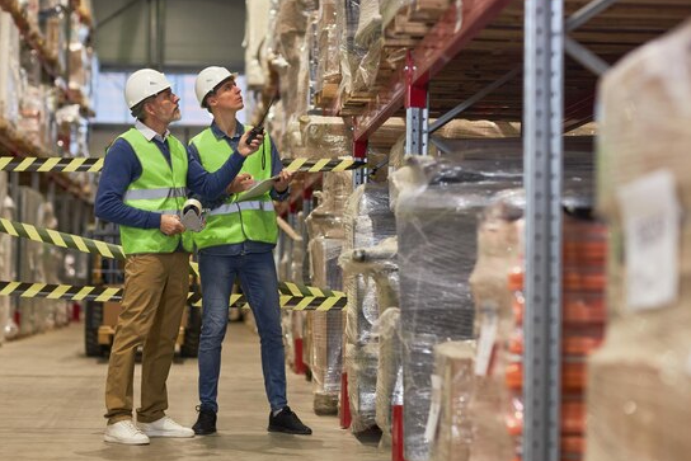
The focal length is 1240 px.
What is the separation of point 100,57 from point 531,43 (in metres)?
29.1

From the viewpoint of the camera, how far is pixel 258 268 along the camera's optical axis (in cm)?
687

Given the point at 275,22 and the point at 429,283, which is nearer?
the point at 429,283

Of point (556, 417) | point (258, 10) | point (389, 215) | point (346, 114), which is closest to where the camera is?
point (556, 417)

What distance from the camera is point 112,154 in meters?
6.39

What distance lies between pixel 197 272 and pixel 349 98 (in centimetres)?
215

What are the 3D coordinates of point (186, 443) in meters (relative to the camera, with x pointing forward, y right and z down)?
(6.46, -0.83, 1.12)

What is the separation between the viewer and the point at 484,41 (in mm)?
5095

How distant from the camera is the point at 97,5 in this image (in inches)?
1227

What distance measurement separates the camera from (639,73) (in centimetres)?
227

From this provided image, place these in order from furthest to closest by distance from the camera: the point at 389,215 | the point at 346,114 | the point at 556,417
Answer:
the point at 346,114, the point at 389,215, the point at 556,417

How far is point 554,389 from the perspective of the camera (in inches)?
129

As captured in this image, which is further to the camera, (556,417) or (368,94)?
(368,94)

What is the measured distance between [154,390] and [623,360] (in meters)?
4.67

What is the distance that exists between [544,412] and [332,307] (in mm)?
4666

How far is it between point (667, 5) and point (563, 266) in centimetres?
152

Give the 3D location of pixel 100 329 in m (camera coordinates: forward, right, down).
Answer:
(13.02, -2.57, 1.04)

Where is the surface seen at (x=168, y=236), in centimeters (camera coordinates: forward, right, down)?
(644, -92, 3)

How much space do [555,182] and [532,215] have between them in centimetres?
12

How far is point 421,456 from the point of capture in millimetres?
4930

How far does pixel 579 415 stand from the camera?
3328mm

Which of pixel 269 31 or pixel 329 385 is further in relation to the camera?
pixel 269 31

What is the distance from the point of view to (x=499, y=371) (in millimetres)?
3588
